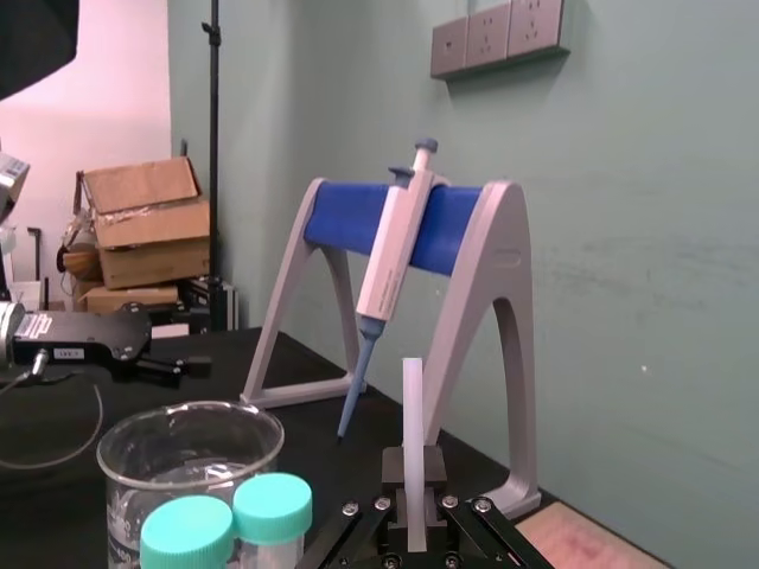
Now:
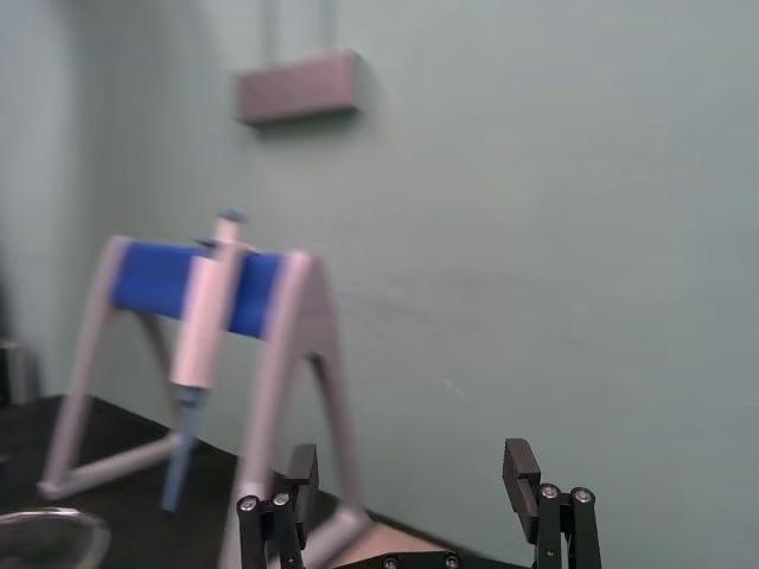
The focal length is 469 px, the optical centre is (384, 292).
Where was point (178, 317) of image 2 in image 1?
[365, 252]
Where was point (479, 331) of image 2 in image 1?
[696, 313]
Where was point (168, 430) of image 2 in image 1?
[346, 373]
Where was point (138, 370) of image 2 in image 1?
[321, 320]
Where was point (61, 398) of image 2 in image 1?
[258, 330]
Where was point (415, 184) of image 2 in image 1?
[629, 134]
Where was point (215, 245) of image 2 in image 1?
[407, 174]
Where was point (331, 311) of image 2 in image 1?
[526, 252]
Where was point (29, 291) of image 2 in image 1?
[243, 243]
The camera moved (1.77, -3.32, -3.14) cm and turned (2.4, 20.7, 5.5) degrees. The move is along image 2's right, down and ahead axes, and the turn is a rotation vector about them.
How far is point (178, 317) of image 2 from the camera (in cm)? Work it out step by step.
Same point in image 1: (365, 252)
Lens distortion: small
Corrected for the turn = (365, 252) rotated by (-2.4, -20.7, -5.5) degrees = (182, 280)
Shift in y = 280 - 317 = -37 px
Pixels from centre = 280 - 292 = -12 px
Depth = (focal length * move down - pixels from centre * move ahead) / shift = (469 * (-3.32) - (-12) * (-3.14)) / (-37) = (-1557.08 - 37.68) / (-37) = -1594.76 / (-37) = 43.1 cm
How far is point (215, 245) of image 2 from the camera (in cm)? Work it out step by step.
Same point in image 1: (407, 174)
Lens distortion: small
Corrected for the turn = (407, 174) rotated by (-2.4, -20.7, -5.5) degrees = (222, 196)
Shift in y = 196 - 245 = -49 px
Pixels from centre = 196 - 292 = -96 px
Depth = (focal length * move down - pixels from centre * move ahead) / shift = (469 * (-3.32) - (-96) * (-3.14)) / (-49) = (-1557.08 - 301.44) / (-49) = -1858.52 / (-49) = 37.9 cm
